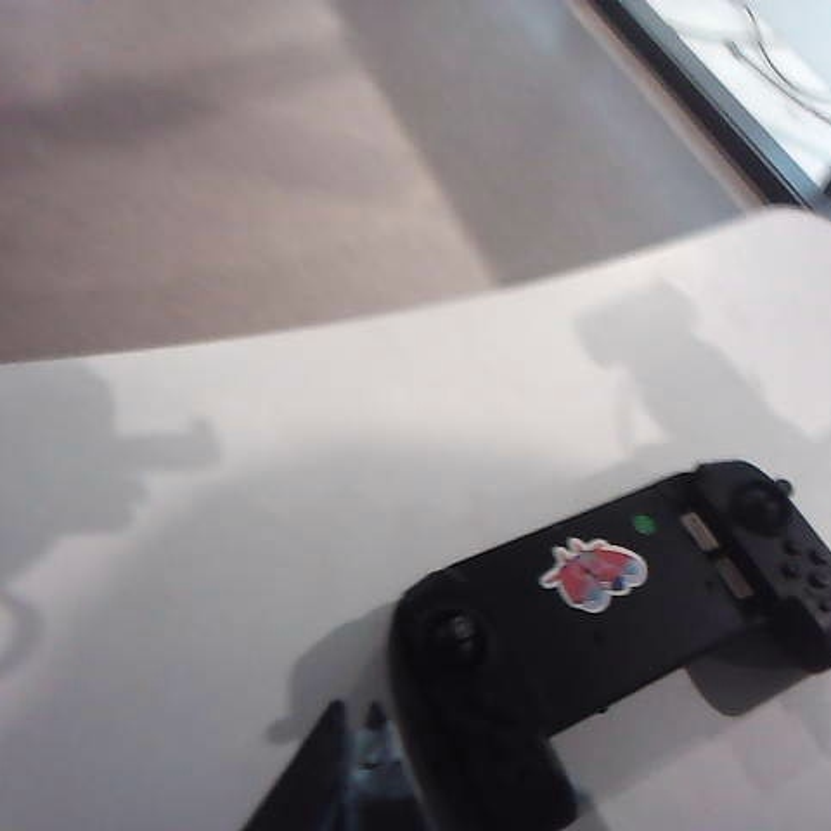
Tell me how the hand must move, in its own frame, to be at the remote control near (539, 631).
right: 5.5 centimeters, down: 16.7 centimeters, forward: 18.9 centimeters
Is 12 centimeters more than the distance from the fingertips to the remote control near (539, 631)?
no
